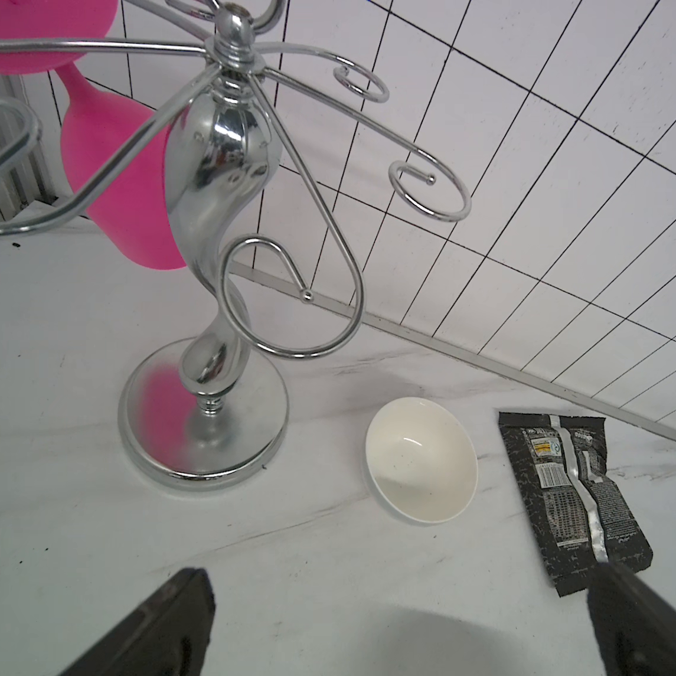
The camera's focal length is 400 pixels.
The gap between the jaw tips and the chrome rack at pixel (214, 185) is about 184 mm.
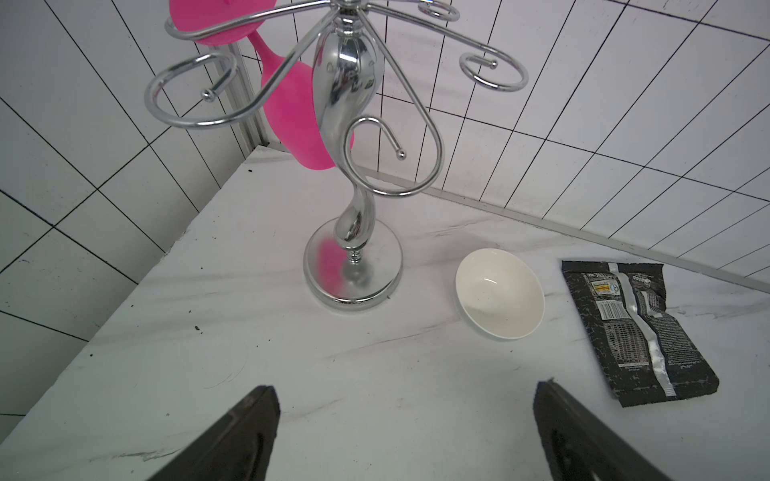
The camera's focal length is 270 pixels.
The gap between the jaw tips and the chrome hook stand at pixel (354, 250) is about 276 mm.
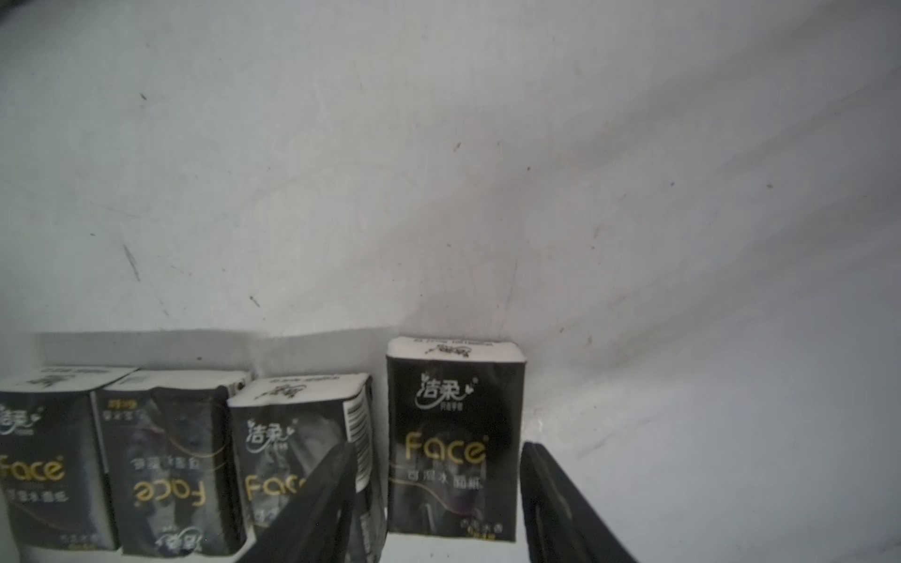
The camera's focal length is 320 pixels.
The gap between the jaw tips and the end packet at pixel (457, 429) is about 11 mm.
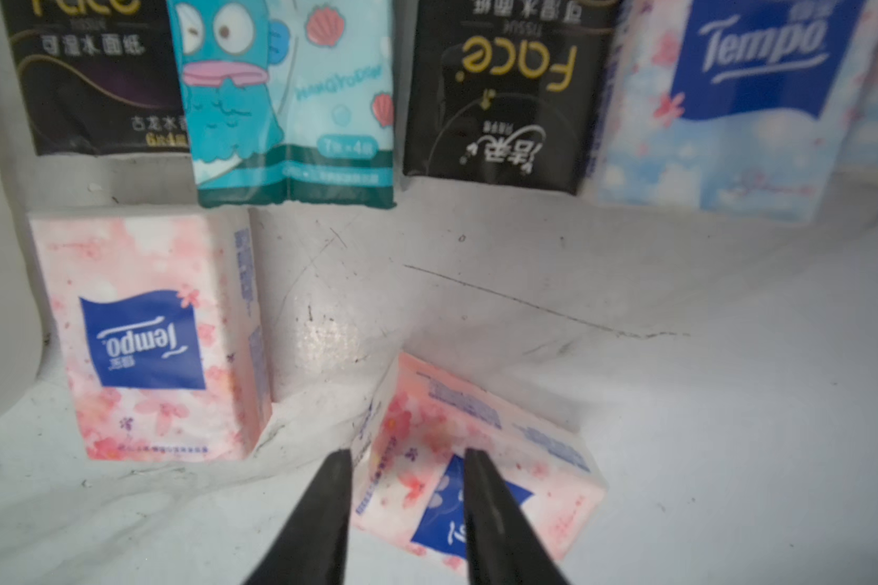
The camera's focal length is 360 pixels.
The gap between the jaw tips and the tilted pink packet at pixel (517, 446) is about 31 mm.
